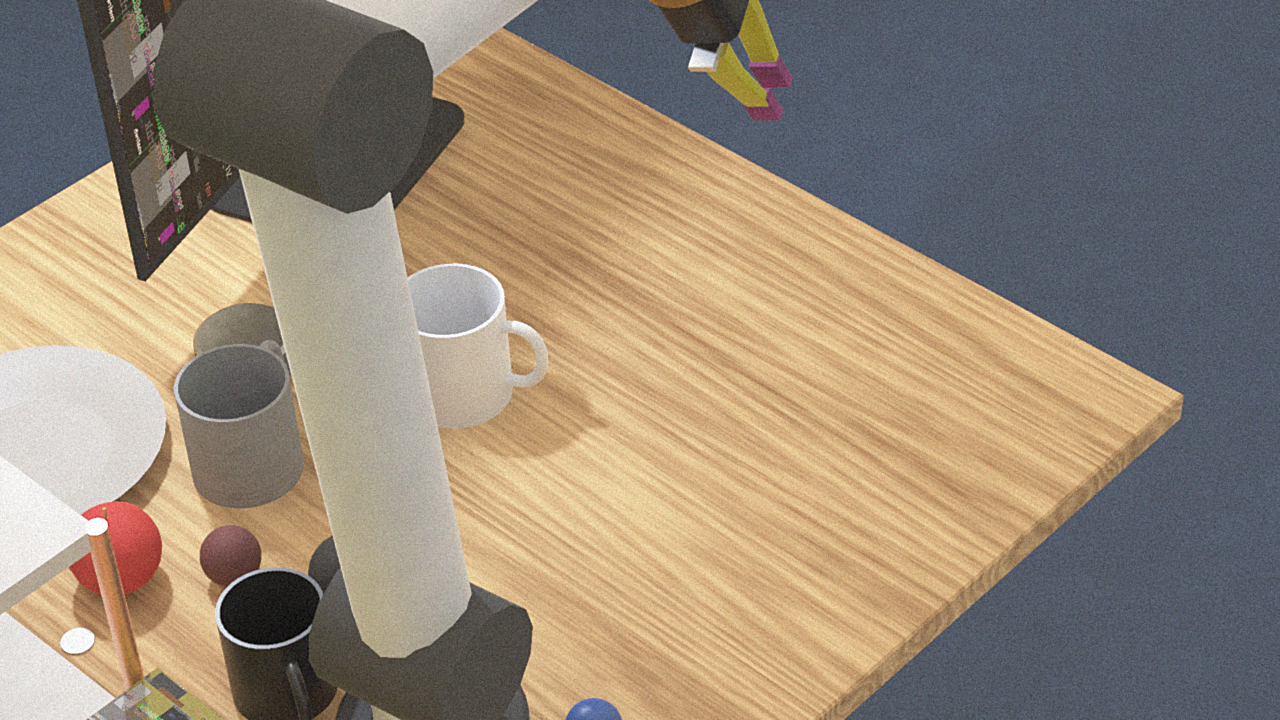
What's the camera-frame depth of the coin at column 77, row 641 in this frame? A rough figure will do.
about 203 cm
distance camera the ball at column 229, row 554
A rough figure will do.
about 204 cm
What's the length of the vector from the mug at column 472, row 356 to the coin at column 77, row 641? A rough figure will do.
about 38 cm
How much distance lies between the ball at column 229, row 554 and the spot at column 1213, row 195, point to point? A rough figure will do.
about 204 cm
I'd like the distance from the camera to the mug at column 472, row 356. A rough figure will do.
about 214 cm
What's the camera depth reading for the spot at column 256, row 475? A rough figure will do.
about 211 cm
